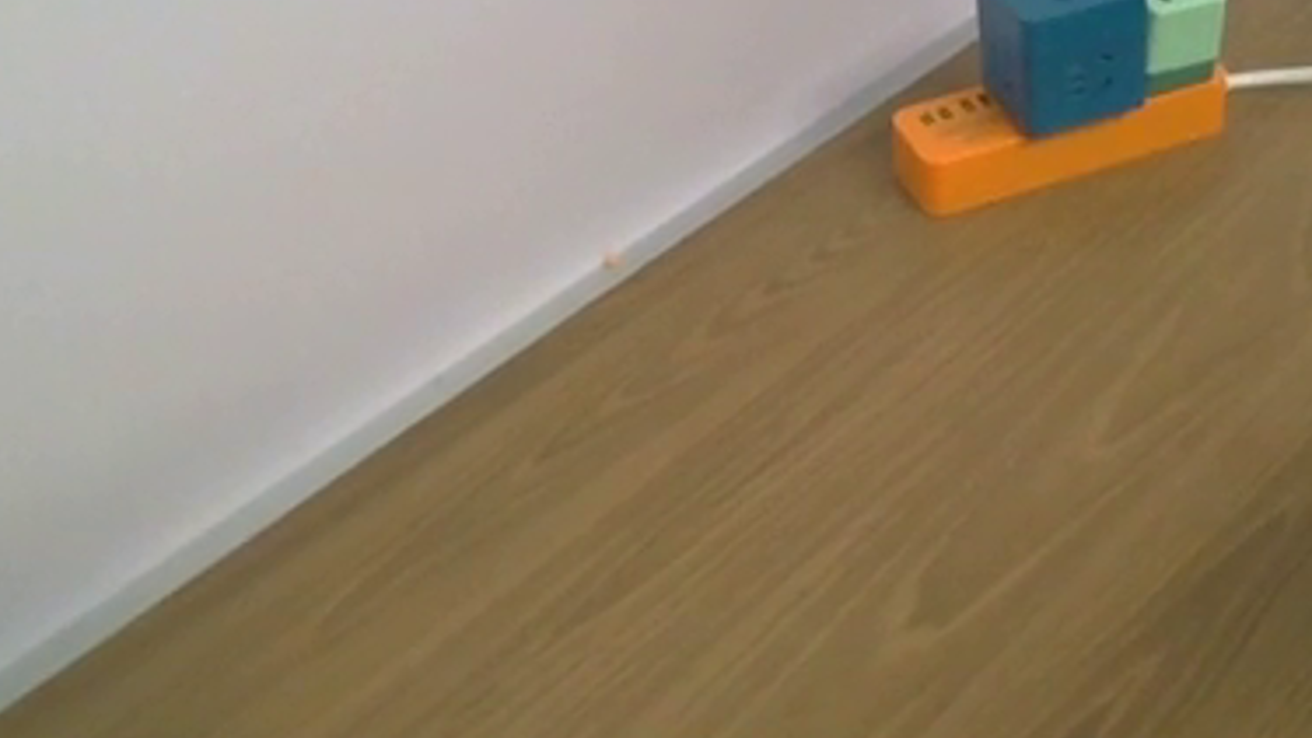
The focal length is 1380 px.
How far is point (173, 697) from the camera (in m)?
0.48
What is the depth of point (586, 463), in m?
0.54
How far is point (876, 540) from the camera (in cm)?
50.1
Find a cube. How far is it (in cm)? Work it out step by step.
Location: (1065, 12)
Endpoints: (981, 40), (1145, 40)
Size in pixels = 1145 - 981 = 164 px
Actual size: about 7.2 cm
Depth = focal length * actual size / size in pixels = 1380 * 7.2 / 164 = 60.6 cm
